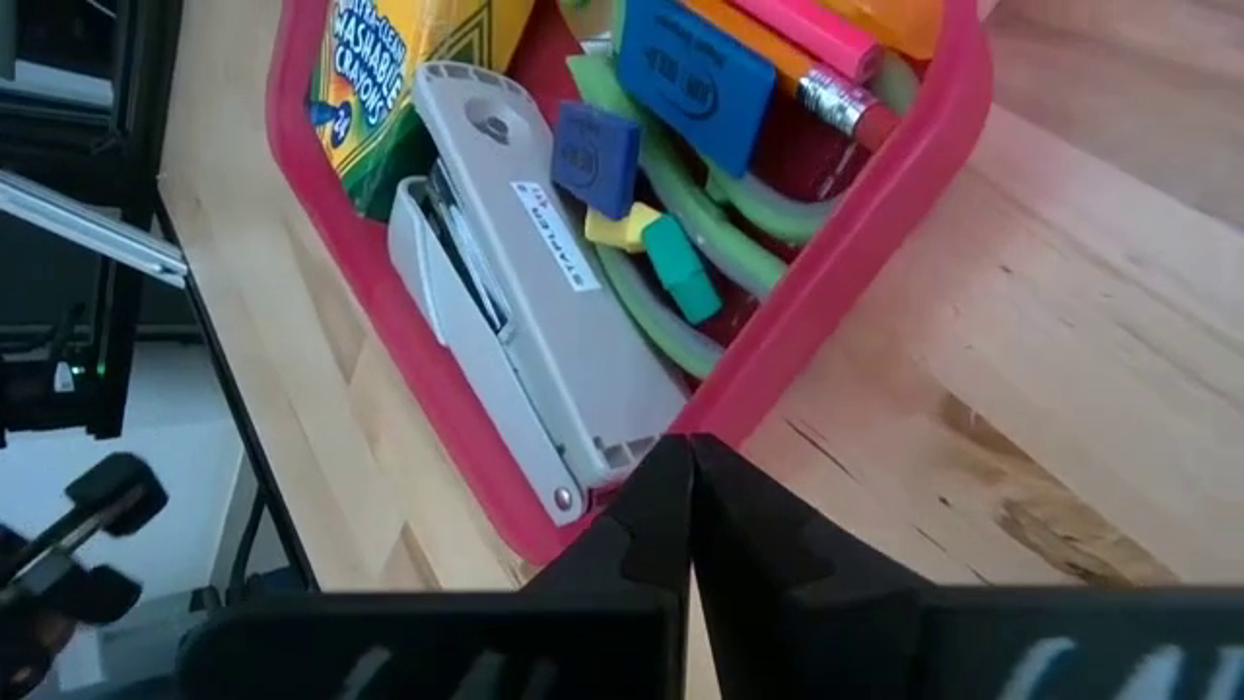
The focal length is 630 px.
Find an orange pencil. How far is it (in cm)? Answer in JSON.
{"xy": [813, 84], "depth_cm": 11.6}
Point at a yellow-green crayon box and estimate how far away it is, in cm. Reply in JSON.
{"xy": [385, 35], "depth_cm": 17.2}
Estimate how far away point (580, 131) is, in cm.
14.3
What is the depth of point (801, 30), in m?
0.12
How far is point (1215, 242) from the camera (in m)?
0.09
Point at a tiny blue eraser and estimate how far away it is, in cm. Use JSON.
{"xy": [593, 135], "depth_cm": 14.1}
